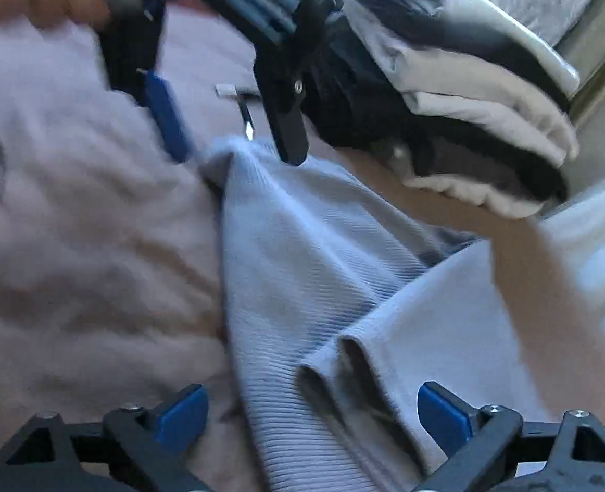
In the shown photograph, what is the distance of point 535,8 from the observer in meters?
0.826

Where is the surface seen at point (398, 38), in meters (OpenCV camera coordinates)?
(0.090, -0.204, 0.336)

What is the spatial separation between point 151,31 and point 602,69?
1349mm

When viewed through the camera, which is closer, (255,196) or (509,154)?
(255,196)

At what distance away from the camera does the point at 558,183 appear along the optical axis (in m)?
0.533

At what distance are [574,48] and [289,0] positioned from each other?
1197 millimetres

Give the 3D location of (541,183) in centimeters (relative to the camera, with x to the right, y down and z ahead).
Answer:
(36.3, -10.7, 51.7)

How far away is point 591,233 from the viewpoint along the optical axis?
79.5 centimetres

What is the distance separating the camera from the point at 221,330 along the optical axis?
175 millimetres

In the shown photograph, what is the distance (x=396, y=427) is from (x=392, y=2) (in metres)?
0.378

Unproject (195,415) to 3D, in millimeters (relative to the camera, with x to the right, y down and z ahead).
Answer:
(-34, 53, 113)

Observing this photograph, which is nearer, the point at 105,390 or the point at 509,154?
the point at 105,390

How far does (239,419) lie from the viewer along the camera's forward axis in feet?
0.490

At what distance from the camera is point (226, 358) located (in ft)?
0.547

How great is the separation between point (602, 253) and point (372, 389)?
930mm

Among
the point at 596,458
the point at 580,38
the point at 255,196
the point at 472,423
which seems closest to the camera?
the point at 596,458

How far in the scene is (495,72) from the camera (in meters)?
0.343

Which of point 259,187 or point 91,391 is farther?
point 259,187

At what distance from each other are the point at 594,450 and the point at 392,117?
0.353m

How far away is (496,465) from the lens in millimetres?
62

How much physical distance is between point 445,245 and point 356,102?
0.164m

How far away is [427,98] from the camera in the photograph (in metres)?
0.346

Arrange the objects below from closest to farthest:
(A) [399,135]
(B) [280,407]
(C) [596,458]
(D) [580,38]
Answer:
(C) [596,458] < (B) [280,407] < (A) [399,135] < (D) [580,38]
